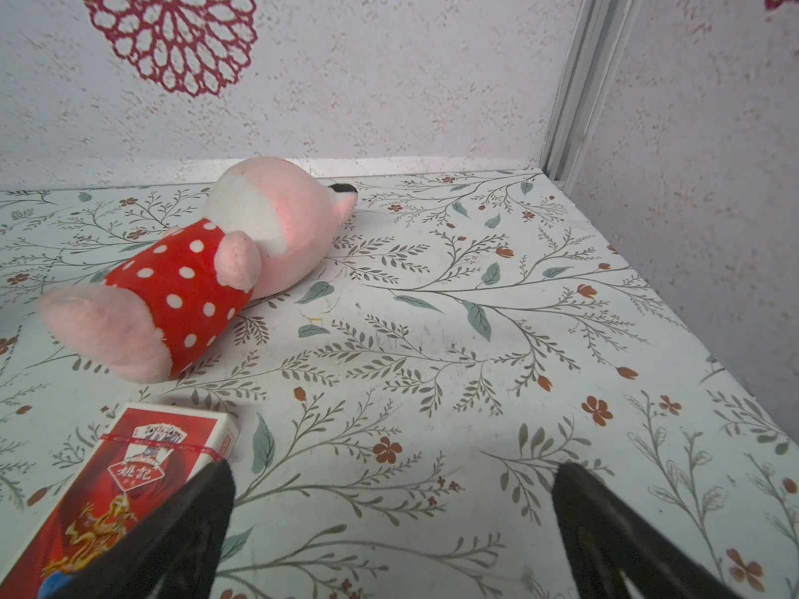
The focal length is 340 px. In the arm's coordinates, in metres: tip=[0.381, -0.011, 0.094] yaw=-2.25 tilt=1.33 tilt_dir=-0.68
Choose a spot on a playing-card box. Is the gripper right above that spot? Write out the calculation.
Playing-card box: at (127, 482)
Where the gripper would land: (395, 566)
Gap right in the picture ≈ -0.123 m
Gap up in the picture ≈ 0.027 m
Picture right, in the arm's axes = (cos(yaw), sin(yaw)) = (cos(-2.25), sin(-2.25)) = (-0.628, -0.778)
Picture up, in the arm's axes = (-sin(yaw), cos(yaw)) = (0.778, -0.628)
Move = gap right × picture right + gap up × picture up = -0.123 × (-0.628, -0.778) + 0.027 × (0.778, -0.628) = (0.098, 0.079) m
Target = tip + move = (0.381, -0.011) + (0.098, 0.079) = (0.479, 0.068) m
Distance to move = √(0.098² + 0.079²) = 0.126 m
Lined up (within 0.02 m)? 0.126 ≥ 0.02, so no
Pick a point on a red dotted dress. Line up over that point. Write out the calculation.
Red dotted dress: at (190, 280)
Where the gripper would land: (395, 566)
Gap right in the picture ≈ -0.117 m
Gap up in the picture ≈ 0.114 m
Picture right, in the arm's axes = (cos(yaw), sin(yaw)) = (cos(-2.25), sin(-2.25)) = (-0.628, -0.778)
Picture up, in the arm's axes = (-sin(yaw), cos(yaw)) = (0.778, -0.628)
Move = gap right × picture right + gap up × picture up = -0.117 × (-0.628, -0.778) + 0.114 × (0.778, -0.628) = (0.162, 0.019) m
Target = tip + move = (0.381, -0.011) + (0.162, 0.019) = (0.543, 0.008) m
Distance to move = √(0.162² + 0.019²) = 0.163 m
Already lined up (within 0.02 m)? 0.163 ≥ 0.02, so no
